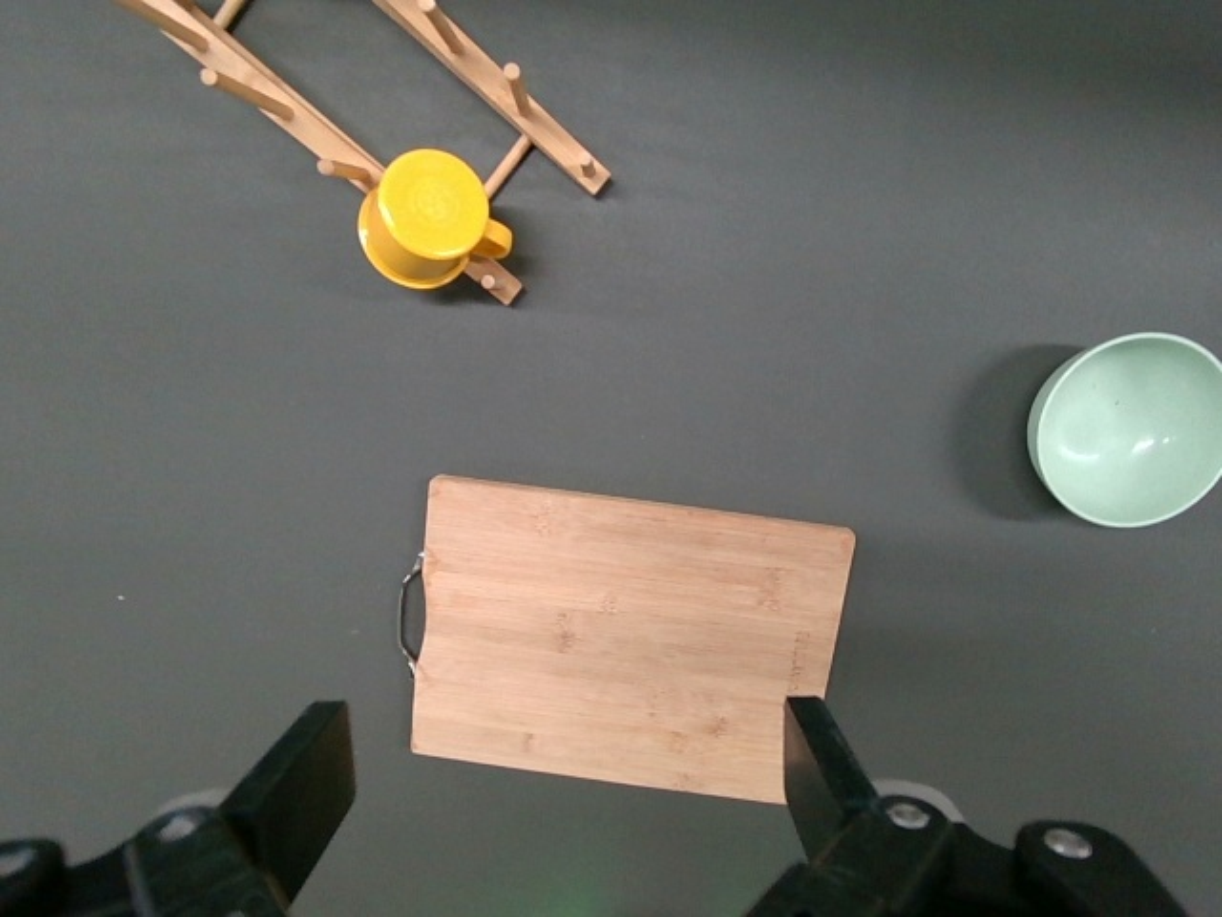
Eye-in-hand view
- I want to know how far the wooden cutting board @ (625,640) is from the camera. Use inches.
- 23.3 in
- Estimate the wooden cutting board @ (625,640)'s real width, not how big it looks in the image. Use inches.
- 12.8 in
